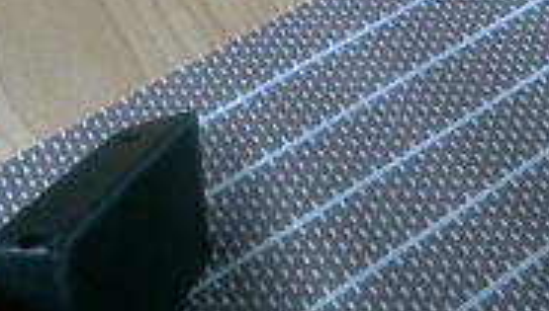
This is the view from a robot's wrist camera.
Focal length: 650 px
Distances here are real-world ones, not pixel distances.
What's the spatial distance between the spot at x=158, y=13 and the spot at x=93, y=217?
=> roughly 71 mm
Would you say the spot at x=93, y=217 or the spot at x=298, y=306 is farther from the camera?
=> the spot at x=298, y=306
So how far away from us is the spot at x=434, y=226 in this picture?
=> roughly 100 mm
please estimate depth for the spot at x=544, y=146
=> roughly 102 mm
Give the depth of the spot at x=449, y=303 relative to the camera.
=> roughly 94 mm
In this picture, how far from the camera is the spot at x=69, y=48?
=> roughly 131 mm
